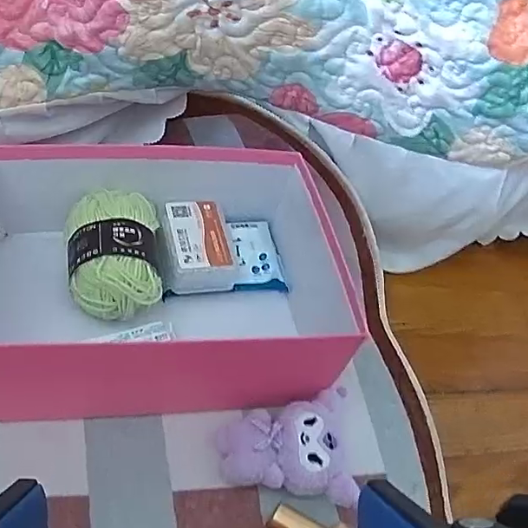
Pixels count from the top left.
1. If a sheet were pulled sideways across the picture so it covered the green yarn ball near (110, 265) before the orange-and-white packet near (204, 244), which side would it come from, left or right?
left
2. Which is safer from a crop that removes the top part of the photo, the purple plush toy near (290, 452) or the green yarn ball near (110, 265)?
the purple plush toy
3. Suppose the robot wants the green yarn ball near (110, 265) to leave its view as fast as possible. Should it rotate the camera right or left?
right
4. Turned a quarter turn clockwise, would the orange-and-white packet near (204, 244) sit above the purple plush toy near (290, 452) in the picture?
yes
